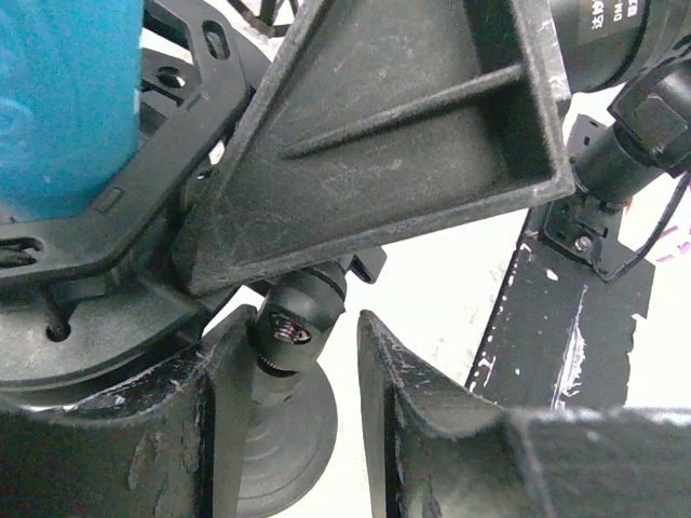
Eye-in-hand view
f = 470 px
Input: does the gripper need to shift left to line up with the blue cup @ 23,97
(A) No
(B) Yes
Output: (B) Yes
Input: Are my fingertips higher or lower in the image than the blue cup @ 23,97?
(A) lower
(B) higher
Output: (A) lower
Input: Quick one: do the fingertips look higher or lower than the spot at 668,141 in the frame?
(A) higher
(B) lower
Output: (B) lower
